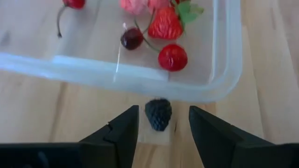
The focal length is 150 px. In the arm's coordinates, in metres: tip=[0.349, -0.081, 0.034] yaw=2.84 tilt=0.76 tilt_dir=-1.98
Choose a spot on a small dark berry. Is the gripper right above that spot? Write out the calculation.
Small dark berry: at (158, 113)
Spot straight below the gripper: (161, 115)
Error right in the picture ≈ -0.003 m
Error up in the picture ≈ 0.001 m
Picture right, in the arm's axes = (cos(yaw), sin(yaw)) = (cos(2.84), sin(2.84)) = (-0.955, 0.297)
Picture up, in the arm's axes = (-sin(yaw), cos(yaw)) = (-0.297, -0.955)
Move = error right × picture right + error up × picture up = -0.003 × (-0.955, 0.297) + 0.001 × (-0.297, -0.955) = (0.003, -0.002) m
Target = tip + move = (0.349, -0.081) + (0.003, -0.002) = (0.352, -0.083) m
Distance to move = √(0.003² + (-0.002)²) = 0.004 m
Lined up (within 0.02 m)? 0.004 < 0.02, so yes
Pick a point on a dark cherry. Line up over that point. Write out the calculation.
Dark cherry: at (131, 38)
Spot straight below the gripper: (161, 115)
Error right in the picture ≈ -0.027 m
Error up in the picture ≈ 0.072 m
Picture right, in the arm's axes = (cos(yaw), sin(yaw)) = (cos(2.84), sin(2.84)) = (-0.955, 0.297)
Picture up, in the arm's axes = (-sin(yaw), cos(yaw)) = (-0.297, -0.955)
Move = error right × picture right + error up × picture up = -0.027 × (-0.955, 0.297) + 0.072 × (-0.297, -0.955) = (0.004, -0.077) m
Target = tip + move = (0.349, -0.081) + (0.004, -0.077) = (0.353, -0.158) m
Distance to move = √(0.004² + (-0.077)²) = 0.077 m
Lined up to begin with (within 0.02 m)? 0.077 ≥ 0.02, so no
